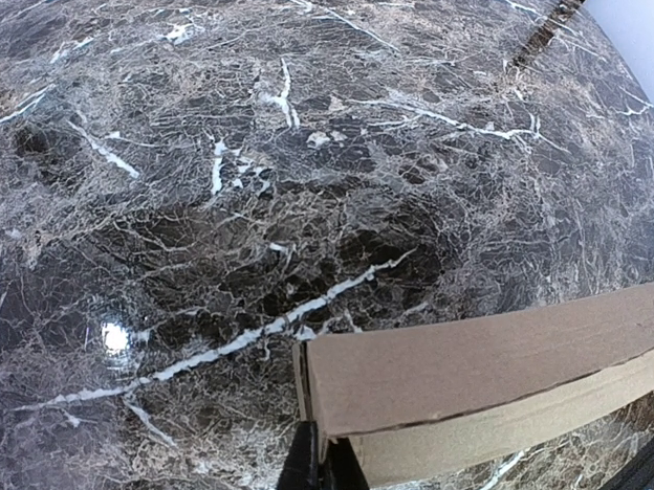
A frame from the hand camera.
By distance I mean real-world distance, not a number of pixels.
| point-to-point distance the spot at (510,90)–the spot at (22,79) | 45.8 cm. |
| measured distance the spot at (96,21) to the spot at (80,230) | 21.5 cm. |
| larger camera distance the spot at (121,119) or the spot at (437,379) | The spot at (121,119). |
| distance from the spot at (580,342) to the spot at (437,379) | 6.0 cm. |
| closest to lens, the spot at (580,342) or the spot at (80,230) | The spot at (580,342). |
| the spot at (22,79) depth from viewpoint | 21.1 cm. |
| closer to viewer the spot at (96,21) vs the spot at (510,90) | The spot at (96,21). |
